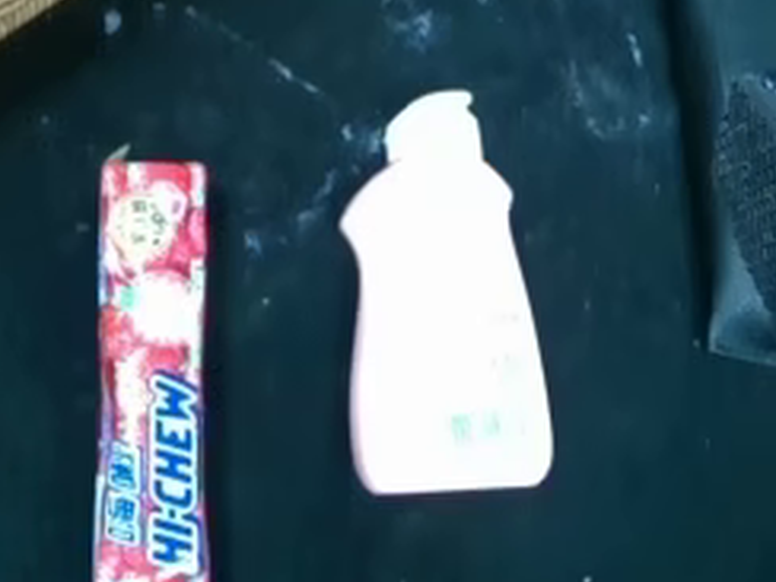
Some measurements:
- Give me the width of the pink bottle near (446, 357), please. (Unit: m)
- 0.046 meters
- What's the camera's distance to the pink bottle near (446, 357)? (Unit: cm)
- 27.9 centimeters
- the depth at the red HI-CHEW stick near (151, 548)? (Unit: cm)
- 26.3 centimeters
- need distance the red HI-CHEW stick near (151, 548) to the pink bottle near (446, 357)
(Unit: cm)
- 9.3 centimeters
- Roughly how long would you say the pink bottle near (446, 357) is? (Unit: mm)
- 113 millimeters
